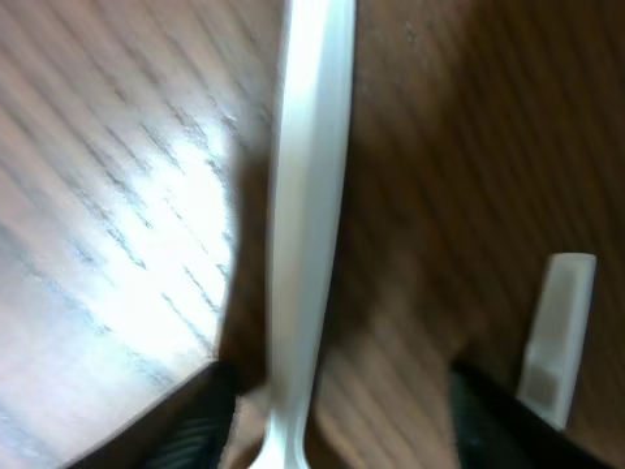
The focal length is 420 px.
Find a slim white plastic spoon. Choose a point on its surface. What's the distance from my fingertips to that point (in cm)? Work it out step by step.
Where the fingertips would meet: at (332, 385), depth ≈ 9.5 cm
Slim white plastic spoon: at (311, 145), depth ≈ 6.8 cm
Ahead = object depth - fingertip depth = 6.8 - 9.5 = -2.7 cm
Right of the fingertips ≈ -0.3 cm
Down from the fingertips ≈ -4.8 cm
Distance = sqrt(ahead^2 + right^2 + down^2) = sqrt((-2.7)^2 + (-0.3)^2 + (-4.8)^2) = 5.5 cm
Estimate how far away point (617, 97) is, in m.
0.066
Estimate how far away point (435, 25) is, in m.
0.062
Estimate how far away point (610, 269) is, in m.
0.079
